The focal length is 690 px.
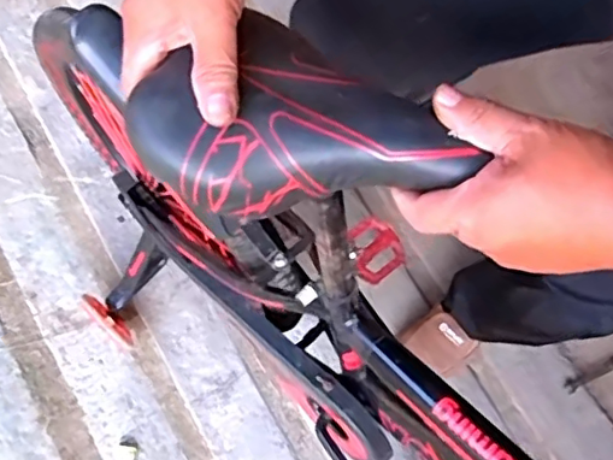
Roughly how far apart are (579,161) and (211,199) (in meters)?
0.20

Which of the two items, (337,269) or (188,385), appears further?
(188,385)

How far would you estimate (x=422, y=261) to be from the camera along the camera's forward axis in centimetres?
116.2

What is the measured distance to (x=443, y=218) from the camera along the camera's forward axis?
38.7 centimetres

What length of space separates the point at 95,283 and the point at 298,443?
1.345 ft

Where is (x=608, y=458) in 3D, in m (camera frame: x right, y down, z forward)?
(0.482, 0.364, 1.106)

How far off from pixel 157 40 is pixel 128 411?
2.576ft

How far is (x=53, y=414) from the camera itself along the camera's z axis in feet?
3.38

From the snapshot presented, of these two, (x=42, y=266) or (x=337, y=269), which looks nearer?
(x=337, y=269)

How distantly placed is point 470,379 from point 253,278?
53.7 cm

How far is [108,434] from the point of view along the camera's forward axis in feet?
3.38

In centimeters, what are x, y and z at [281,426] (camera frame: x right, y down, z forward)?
(-3.9, 30.5, 106.8)

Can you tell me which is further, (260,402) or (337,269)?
(260,402)

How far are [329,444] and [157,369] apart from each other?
15.22 inches

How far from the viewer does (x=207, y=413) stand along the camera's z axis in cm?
105.6

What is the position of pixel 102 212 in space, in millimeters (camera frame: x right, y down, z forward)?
(-332, -29, 1123)

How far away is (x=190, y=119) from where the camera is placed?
38.6cm

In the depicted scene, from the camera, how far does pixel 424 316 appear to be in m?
1.13

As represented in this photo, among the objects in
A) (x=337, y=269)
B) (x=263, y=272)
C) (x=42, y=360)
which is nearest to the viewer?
(x=337, y=269)

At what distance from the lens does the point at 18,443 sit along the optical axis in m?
1.01

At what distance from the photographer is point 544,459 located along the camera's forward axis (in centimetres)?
109.1

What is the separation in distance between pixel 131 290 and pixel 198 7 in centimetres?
69.5

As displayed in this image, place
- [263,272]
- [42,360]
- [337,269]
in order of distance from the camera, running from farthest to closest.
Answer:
1. [42,360]
2. [263,272]
3. [337,269]
